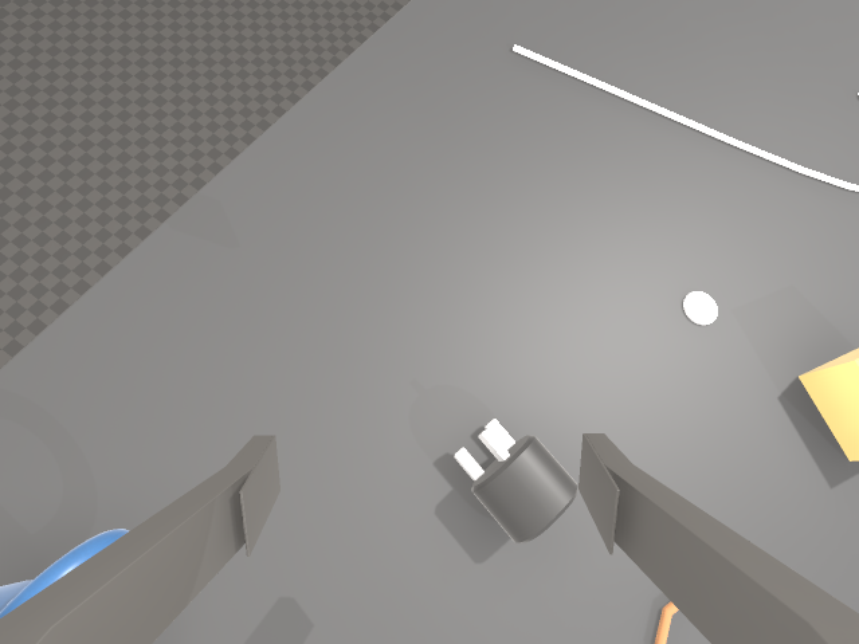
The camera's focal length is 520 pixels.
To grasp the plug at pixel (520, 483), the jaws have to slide right.
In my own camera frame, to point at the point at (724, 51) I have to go up.
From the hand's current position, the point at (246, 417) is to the left.
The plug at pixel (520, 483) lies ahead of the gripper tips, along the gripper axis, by seven centimetres.
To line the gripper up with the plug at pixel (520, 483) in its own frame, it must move five centimetres down.
